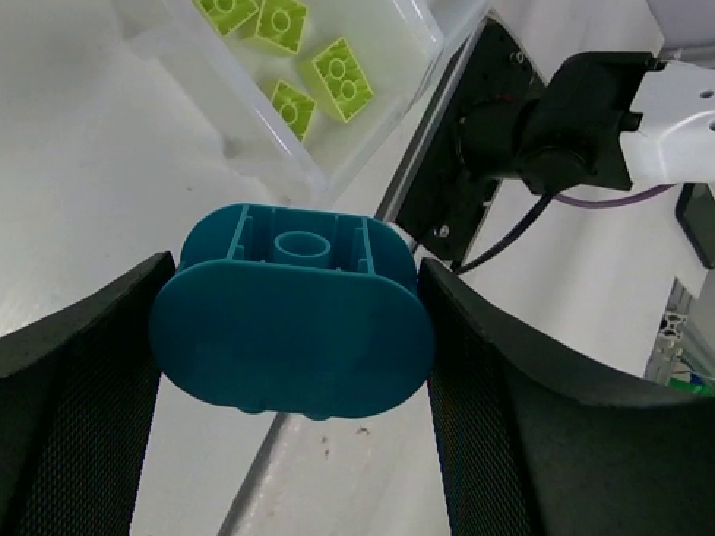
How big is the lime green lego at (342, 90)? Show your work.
Real size ≈ 4.6 cm
Edges: (320, 53), (356, 113)
Size in the image = √((356 − 320)² + (113 − 53)²) = 70 px
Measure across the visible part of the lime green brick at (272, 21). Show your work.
Real size ≈ 2.9 cm
Edges: (257, 14), (301, 34)
Size in the image = √((301 − 257)² + (34 − 14)²) = 48 px
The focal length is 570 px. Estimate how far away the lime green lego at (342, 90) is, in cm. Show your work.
Distance = focal length × real size ÷ size in the image = 570 × 4.6 ÷ 70 = 37.5 cm
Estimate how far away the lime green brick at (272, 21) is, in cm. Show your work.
Distance = focal length × real size ÷ size in the image = 570 × 2.9 ÷ 48 = 34.4 cm
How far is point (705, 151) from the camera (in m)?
0.311
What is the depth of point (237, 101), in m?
0.295
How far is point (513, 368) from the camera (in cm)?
7.9
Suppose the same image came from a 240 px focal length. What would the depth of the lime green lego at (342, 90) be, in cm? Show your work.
Distance = focal length × real size ÷ size in the image = 240 × 4.6 ÷ 70 = 15.8 cm
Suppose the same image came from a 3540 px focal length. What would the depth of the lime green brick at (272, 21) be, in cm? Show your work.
Distance = focal length × real size ÷ size in the image = 3540 × 2.9 ÷ 48 = 213.9 cm
